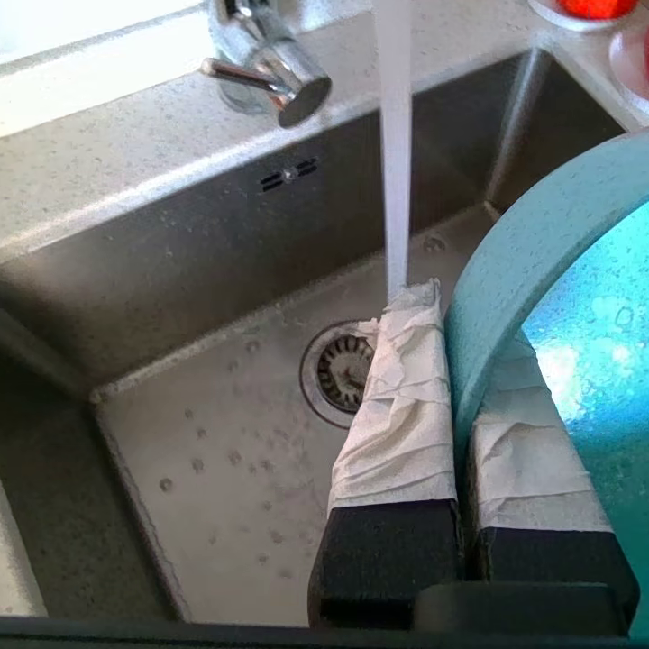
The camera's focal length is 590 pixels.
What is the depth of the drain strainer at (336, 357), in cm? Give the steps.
Actual size ~ 10.3 cm
Edge pixels: (322, 417), (346, 322)
Size in the image = sqrt((346 - 322)**2 + (417 - 322)**2) = 98 px
Depth = focal length * actual size / size in the image = 590 * 10.3 / 98 = 62.0 cm
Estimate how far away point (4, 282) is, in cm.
39.7
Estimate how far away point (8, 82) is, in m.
0.395
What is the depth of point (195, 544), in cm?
50.7
